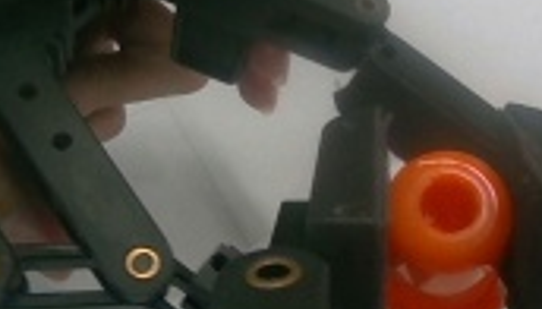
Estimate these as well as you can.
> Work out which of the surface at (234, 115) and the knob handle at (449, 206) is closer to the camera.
It looks like the knob handle at (449, 206) is nearer.
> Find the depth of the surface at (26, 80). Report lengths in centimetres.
Approximately 12.0 centimetres.
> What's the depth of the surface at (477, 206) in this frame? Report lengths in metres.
Roughly 0.090 metres.
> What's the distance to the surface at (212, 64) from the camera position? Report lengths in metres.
Approximately 0.154 metres.
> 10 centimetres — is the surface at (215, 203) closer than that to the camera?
No
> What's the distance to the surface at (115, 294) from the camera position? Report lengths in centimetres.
The depth is 11.7 centimetres.
